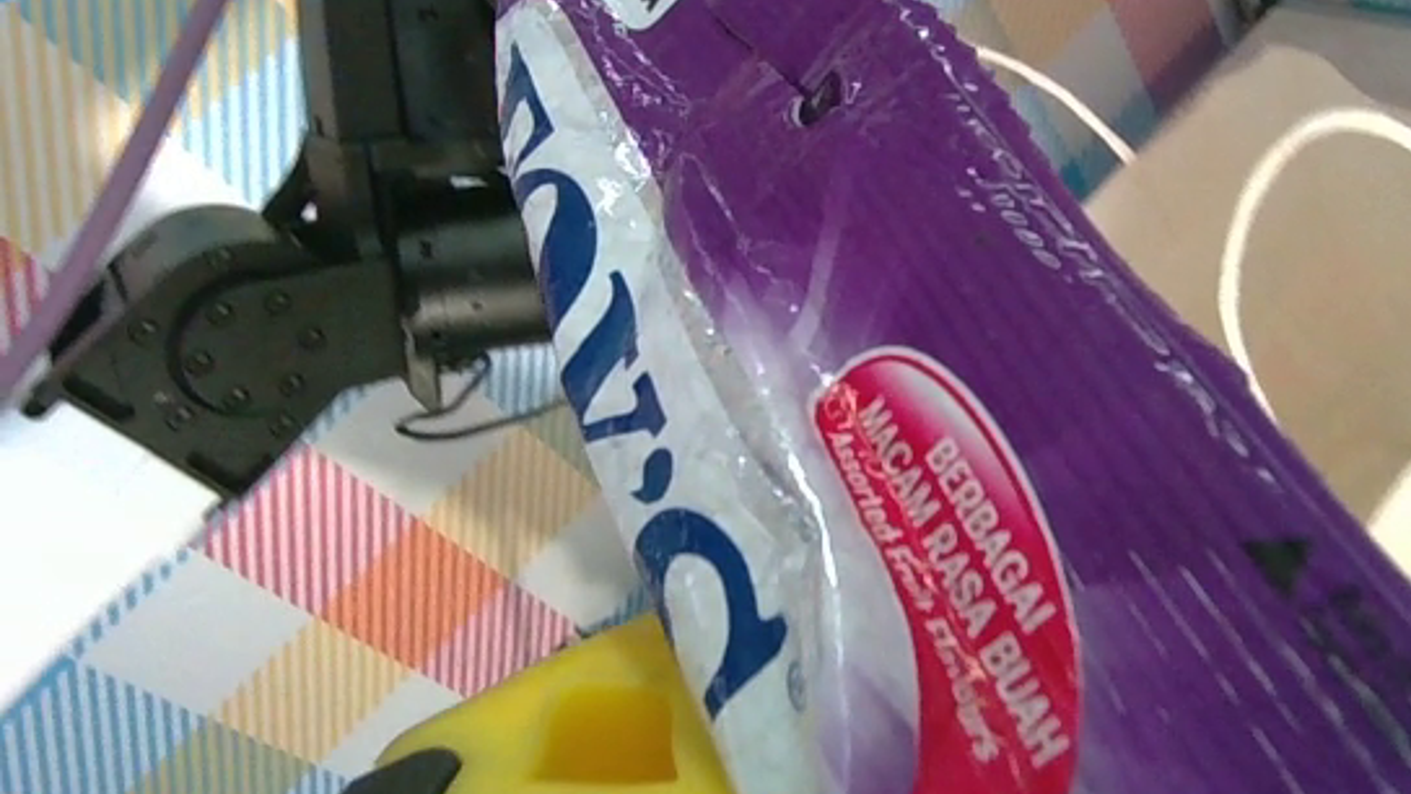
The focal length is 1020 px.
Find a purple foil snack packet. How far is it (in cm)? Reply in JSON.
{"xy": [1018, 603], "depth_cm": 5.5}
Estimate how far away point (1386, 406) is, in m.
0.481
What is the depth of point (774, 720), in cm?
6.0
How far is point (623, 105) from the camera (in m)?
0.089
